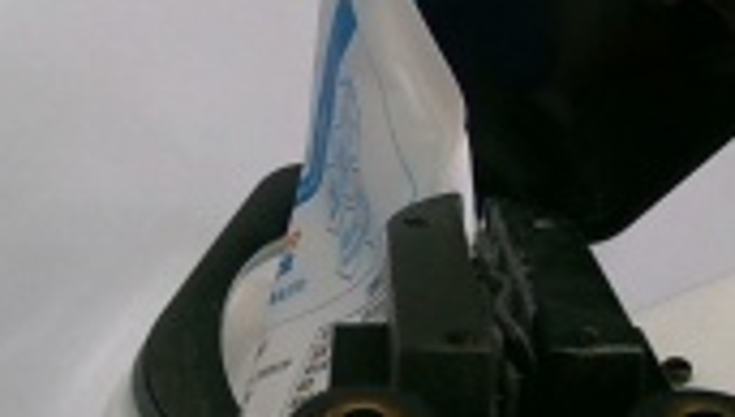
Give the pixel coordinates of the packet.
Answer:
(367, 113)

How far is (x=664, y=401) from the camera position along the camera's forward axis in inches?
3.01

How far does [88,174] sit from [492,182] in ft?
0.440

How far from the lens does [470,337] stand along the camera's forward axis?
0.083 m

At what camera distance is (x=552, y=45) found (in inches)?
7.53

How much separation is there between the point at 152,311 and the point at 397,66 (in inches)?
6.34

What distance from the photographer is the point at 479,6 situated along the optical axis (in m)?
0.192

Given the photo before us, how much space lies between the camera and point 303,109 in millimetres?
326

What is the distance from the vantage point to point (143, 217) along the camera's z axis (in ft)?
0.940

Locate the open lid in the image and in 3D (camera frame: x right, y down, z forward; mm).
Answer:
(599, 70), at (47, -28, 190)

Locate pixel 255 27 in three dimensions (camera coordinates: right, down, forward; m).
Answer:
(-0.039, -0.063, 0.334)

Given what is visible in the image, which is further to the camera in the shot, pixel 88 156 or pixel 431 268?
pixel 88 156

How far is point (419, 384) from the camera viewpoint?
0.081 metres

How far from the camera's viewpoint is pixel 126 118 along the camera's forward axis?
0.300m

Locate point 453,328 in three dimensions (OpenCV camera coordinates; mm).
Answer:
(8, 11, 84)

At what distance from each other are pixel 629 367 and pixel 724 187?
33.2cm

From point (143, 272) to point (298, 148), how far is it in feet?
0.234

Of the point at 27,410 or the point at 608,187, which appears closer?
the point at 608,187
